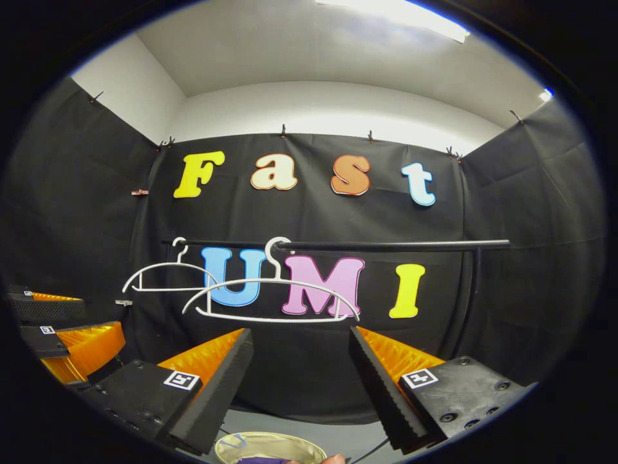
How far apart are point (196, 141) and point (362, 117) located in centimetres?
108.7

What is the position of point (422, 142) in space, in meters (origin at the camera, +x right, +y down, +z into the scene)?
(0.745, -0.660, 1.085)

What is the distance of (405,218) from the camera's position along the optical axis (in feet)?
3.066

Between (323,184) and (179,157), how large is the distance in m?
0.873

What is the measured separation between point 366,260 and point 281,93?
1.481 m

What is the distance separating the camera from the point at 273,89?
127.0cm

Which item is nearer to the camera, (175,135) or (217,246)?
(217,246)

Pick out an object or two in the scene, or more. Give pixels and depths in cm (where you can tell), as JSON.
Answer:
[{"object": "purple clothes", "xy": [260, 460]}, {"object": "rail", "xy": [389, 245], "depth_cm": 30.6}]

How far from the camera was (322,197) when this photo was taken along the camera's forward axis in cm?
95.6

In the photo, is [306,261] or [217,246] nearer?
[217,246]

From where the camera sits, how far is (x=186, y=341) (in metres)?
0.812

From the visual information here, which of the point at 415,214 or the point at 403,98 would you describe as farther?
the point at 403,98

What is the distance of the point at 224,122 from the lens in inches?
44.45

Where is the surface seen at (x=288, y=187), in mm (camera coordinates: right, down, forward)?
(-96, -244, 967)

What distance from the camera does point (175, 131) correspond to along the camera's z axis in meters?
1.041

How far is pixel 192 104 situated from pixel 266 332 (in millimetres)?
1852

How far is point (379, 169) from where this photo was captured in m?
0.990

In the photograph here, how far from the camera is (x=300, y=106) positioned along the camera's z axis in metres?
1.208
